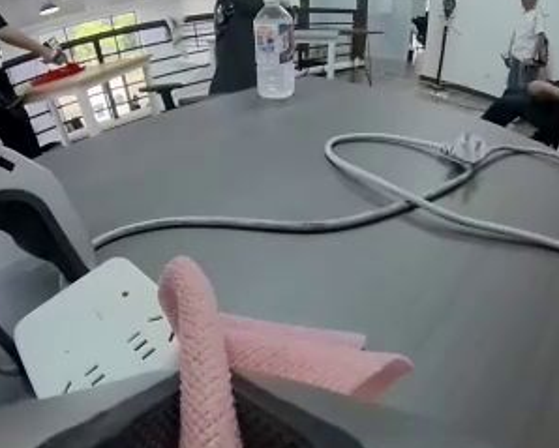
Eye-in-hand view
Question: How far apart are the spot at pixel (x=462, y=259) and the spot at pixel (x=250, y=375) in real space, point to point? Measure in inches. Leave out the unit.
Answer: 7.7

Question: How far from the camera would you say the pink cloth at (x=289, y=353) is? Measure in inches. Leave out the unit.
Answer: 4.5

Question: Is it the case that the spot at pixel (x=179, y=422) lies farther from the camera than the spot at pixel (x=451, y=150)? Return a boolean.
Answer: false

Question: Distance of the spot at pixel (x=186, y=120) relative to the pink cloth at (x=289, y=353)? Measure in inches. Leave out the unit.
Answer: 17.4

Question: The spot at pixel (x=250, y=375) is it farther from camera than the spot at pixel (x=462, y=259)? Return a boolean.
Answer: false

